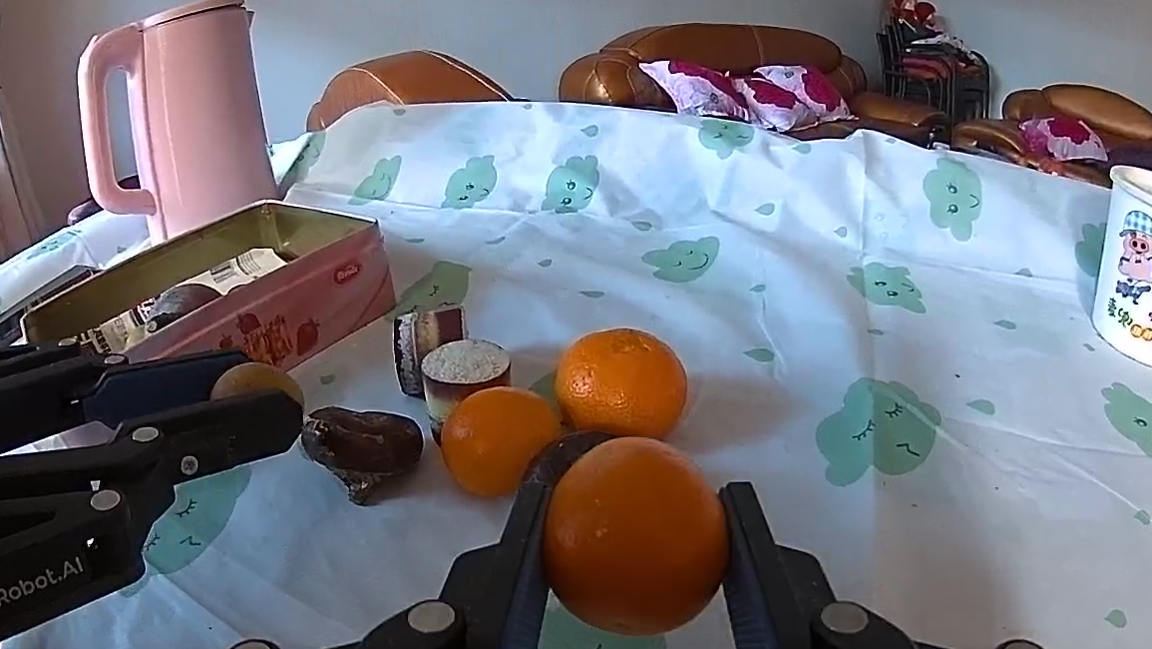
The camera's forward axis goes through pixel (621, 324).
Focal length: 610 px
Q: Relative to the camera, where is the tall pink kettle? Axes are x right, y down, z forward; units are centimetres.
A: (-37.4, -17.6, 41.4)
